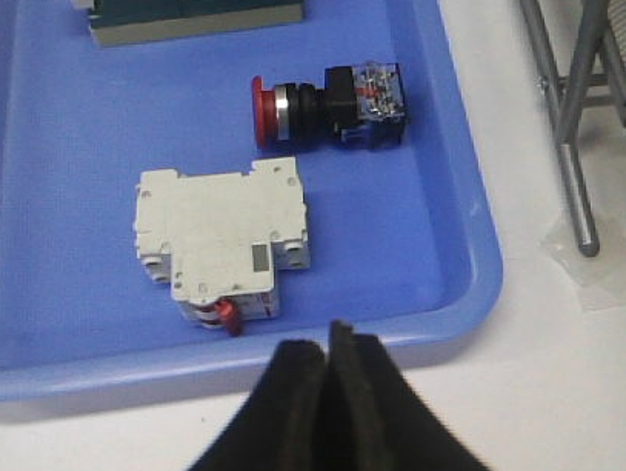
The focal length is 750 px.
(1) The spot at [223, 220] is how far from the camera? Use centimetres.
Solution: 34.0 cm.
(2) How much distance separates the camera from the spot at [529, 187]? Use centimetres.
Solution: 38.7 cm.
(3) The spot at [89, 30] nearer to the lens than the spot at [13, 347]? True or false?
Solution: False.
(4) So how far away from us is the spot at [96, 431] in this picture? Use centimetres.
Solution: 34.2 cm.
(5) Please compute the straight-line distance between the spot at [89, 30] and the spot at [13, 347]. Use centimetres.
Solution: 19.1 cm.
(6) How far off is the spot at [609, 370] from whoever took this picture? Use centimetres.
Solution: 34.2 cm.
(7) How far from the camera would you say the spot at [93, 348] is? Use centimetres.
Solution: 35.6 cm.
